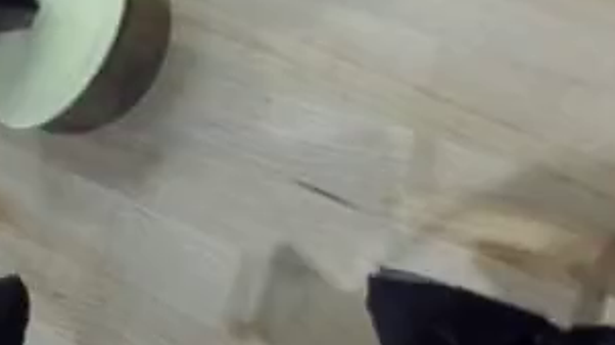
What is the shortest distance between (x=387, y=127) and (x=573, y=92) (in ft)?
0.277

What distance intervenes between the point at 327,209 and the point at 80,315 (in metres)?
0.155

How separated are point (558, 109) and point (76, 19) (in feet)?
0.818

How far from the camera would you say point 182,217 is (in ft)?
1.331

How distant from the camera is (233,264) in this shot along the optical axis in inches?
15.64

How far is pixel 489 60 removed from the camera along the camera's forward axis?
38.1 centimetres

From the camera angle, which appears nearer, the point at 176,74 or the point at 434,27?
the point at 434,27

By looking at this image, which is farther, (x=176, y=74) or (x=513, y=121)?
(x=176, y=74)

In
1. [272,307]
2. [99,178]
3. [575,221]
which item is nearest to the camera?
[575,221]

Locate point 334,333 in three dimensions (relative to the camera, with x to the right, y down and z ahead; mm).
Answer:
(13, 83, 384)

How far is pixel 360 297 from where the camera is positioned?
383mm

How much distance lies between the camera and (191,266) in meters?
0.402

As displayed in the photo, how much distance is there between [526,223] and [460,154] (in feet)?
0.146

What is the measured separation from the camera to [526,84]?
377 millimetres

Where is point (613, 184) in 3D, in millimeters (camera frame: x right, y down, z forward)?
(137, 7, 365)

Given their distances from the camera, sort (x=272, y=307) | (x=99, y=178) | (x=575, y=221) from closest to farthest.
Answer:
(x=575, y=221) → (x=272, y=307) → (x=99, y=178)

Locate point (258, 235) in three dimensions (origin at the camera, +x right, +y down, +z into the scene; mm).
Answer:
(-26, 34, 396)

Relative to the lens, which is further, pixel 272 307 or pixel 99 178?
pixel 99 178

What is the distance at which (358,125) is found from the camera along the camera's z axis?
391 mm

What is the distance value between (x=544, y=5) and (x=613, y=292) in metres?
0.137

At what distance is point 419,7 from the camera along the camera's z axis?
390 millimetres

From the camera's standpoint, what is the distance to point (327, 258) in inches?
15.27

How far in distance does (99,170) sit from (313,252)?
13.2cm
